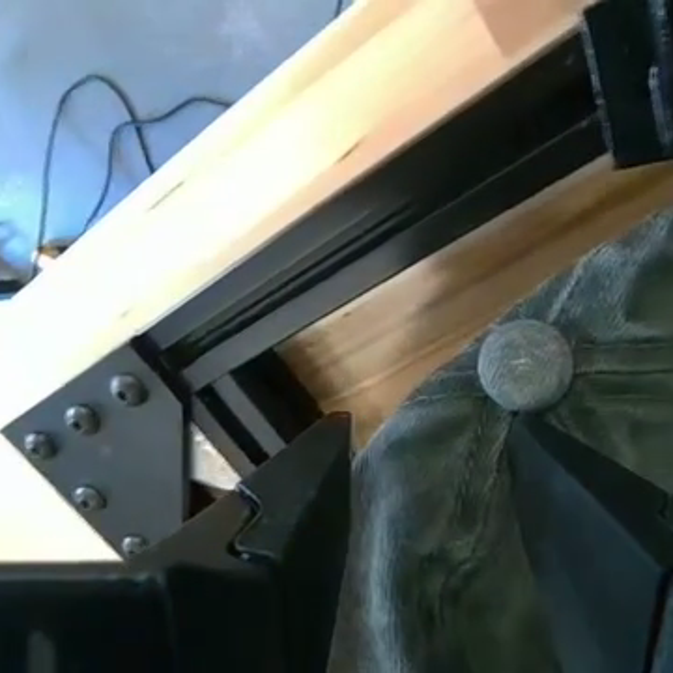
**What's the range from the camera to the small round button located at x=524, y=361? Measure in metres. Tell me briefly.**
The small round button located at x=524, y=361 sits about 0.103 m away.

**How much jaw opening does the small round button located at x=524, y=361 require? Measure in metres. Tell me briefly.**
Roughly 0.016 m.

